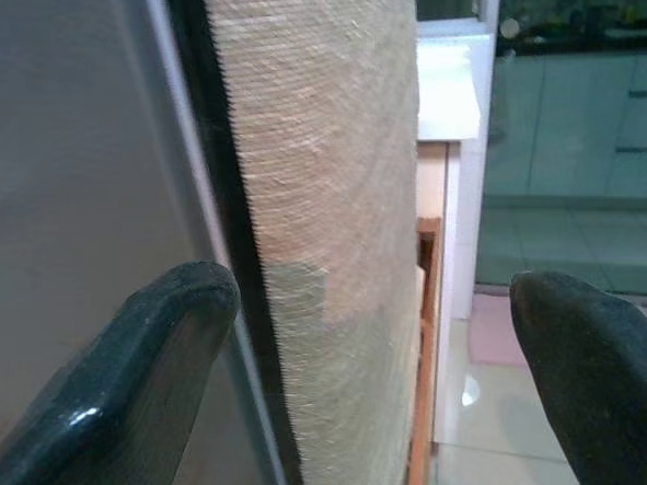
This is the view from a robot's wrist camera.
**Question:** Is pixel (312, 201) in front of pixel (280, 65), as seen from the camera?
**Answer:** no

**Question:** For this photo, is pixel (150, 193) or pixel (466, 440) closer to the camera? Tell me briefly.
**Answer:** Pretty sure it's pixel (150, 193).

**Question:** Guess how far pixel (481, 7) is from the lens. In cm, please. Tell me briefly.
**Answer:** That's 110.4cm.

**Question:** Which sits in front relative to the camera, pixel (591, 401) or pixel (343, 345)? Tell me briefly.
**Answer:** That would be pixel (591, 401).

